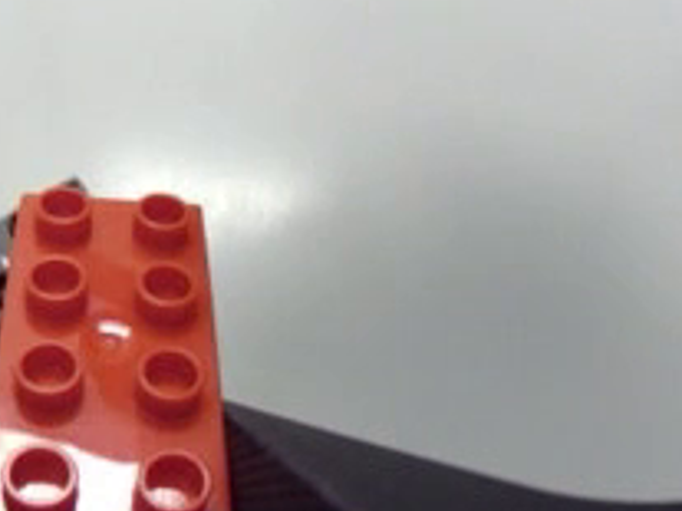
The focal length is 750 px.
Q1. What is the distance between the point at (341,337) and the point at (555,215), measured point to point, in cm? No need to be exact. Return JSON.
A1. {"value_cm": 10}

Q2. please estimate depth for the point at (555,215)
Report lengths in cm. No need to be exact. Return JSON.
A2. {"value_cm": 28}

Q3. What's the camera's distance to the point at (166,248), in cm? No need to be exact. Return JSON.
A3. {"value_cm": 11}

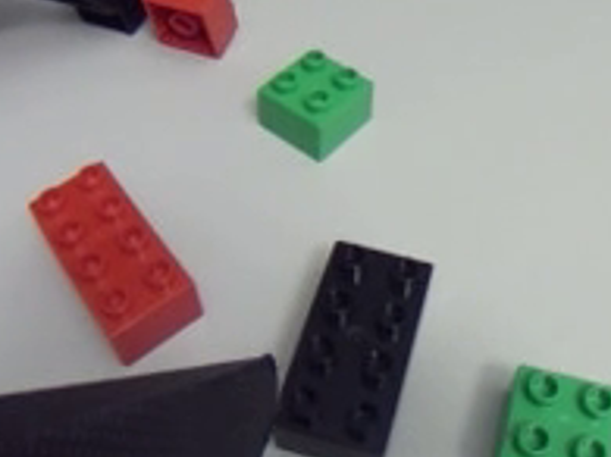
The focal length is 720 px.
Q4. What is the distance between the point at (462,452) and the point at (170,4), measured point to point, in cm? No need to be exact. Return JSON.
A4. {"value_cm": 20}

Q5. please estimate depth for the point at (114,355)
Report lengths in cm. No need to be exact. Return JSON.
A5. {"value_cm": 22}

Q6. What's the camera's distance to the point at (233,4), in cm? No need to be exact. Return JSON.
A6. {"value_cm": 30}

